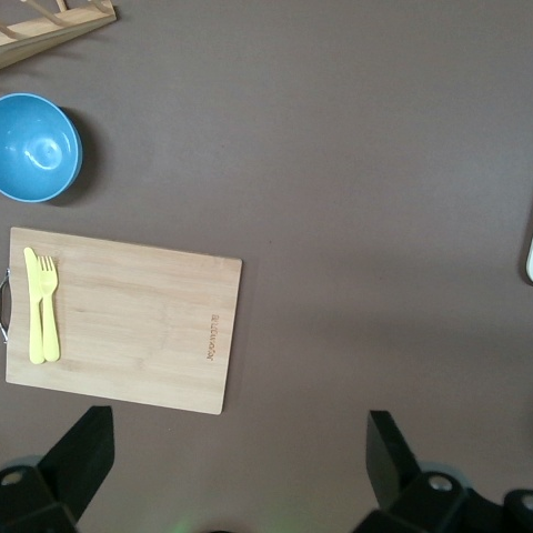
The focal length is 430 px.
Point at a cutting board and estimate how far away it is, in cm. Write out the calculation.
Location: (144, 313)
Opposite edges: (11, 305), (231, 337)
Span in the image = √((231 - 11)² + (337 - 305)²) = 222 px
Real span ≈ 32.6 cm
Distance = focal length × real span / span in the image = 430 × 32.6 / 222 = 63.1 cm
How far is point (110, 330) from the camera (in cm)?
62.7
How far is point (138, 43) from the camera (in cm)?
56.7
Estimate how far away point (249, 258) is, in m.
0.616
